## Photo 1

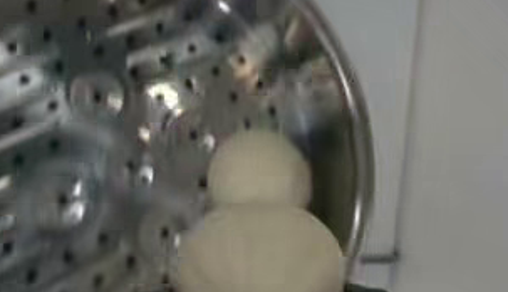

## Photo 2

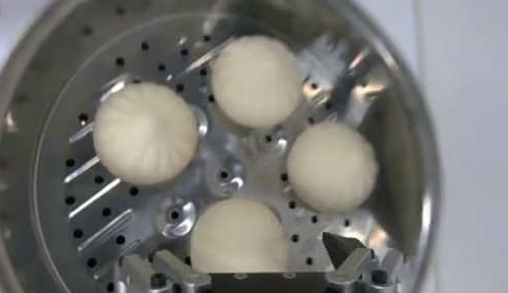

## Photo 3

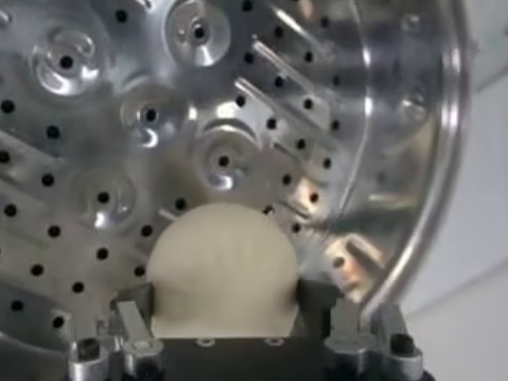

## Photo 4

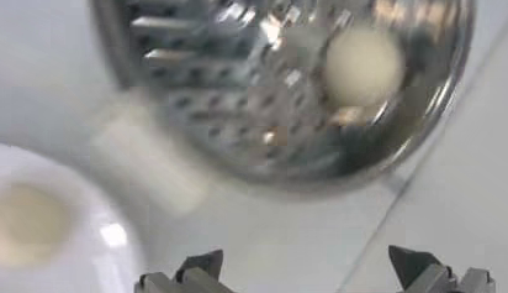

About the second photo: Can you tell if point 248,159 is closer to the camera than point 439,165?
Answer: No.
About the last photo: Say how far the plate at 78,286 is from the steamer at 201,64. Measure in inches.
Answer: 11.1 inches.
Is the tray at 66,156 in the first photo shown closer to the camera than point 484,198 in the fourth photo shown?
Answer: Yes.
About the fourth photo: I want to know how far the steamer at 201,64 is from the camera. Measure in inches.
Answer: 12.9 inches.
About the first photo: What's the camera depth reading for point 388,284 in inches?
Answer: 24.1 inches.
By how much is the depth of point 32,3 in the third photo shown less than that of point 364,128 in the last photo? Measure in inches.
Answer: 5.6 inches.
